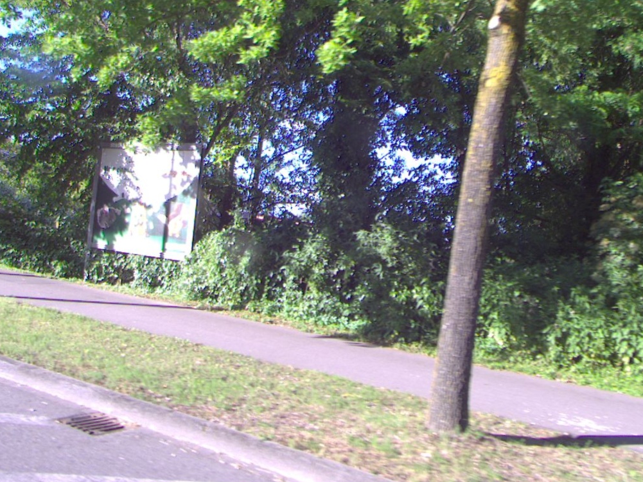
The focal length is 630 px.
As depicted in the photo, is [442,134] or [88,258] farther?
[88,258]

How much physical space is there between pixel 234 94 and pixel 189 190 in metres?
8.34

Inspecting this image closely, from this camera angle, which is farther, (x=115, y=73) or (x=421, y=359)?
(x=421, y=359)

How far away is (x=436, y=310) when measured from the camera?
420 inches

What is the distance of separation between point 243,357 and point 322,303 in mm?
4813

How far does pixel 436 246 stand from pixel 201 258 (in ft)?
21.2

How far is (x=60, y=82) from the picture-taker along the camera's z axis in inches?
821

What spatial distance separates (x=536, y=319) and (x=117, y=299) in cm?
790

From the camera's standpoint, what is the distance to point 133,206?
16747 mm

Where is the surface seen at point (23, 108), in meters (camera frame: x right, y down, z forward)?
(-7.78, -3.31, 16.53)

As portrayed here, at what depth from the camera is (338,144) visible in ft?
51.9

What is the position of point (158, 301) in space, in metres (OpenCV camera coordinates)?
(-3.35, 1.20, 12.96)

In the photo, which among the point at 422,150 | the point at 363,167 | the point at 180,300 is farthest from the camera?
the point at 422,150

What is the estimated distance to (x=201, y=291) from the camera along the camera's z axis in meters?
13.8

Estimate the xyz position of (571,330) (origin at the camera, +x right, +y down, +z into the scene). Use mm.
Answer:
(3804, 1321, 9678)

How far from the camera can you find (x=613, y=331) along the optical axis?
9.44m

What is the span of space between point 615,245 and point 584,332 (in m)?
1.45

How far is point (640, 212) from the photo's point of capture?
10.1m

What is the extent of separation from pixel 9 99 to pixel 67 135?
6.52ft

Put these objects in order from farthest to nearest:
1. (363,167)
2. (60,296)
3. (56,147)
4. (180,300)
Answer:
(56,147)
(363,167)
(180,300)
(60,296)

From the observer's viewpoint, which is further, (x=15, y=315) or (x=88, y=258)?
(x=88, y=258)

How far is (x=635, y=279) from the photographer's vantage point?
9.69 m

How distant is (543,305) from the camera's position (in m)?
10.1
